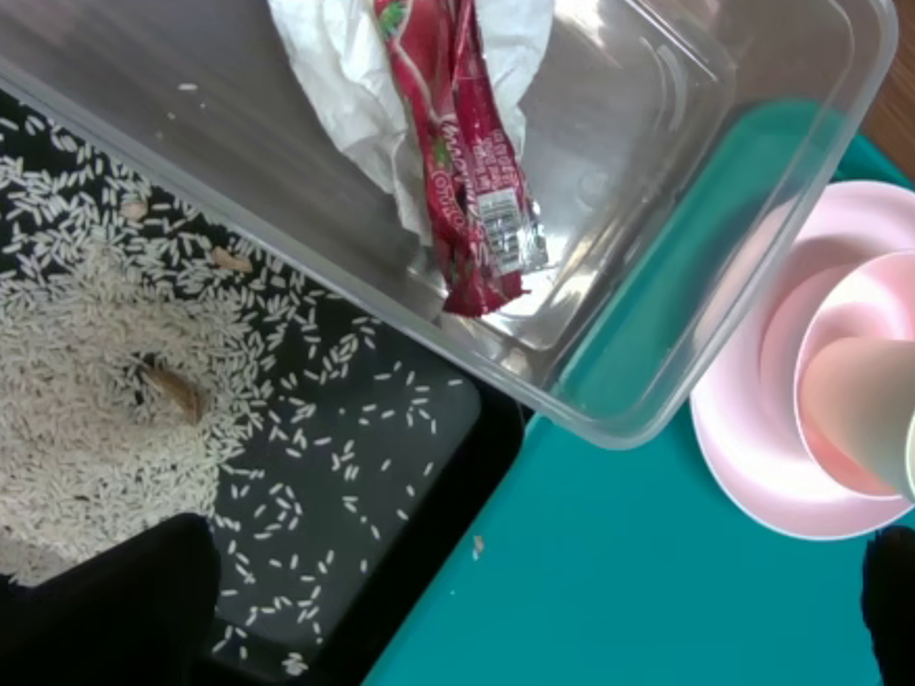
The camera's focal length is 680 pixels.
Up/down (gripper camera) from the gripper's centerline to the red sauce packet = up
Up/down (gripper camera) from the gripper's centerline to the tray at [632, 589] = down
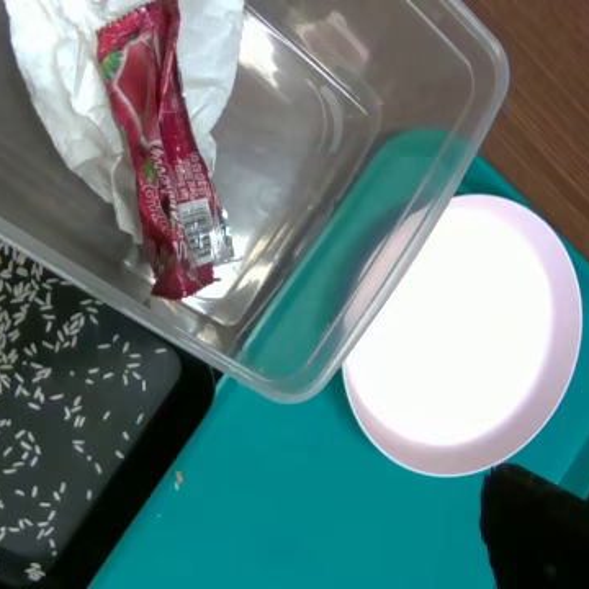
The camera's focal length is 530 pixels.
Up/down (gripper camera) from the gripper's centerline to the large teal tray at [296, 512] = down
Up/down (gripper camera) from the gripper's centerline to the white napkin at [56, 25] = up
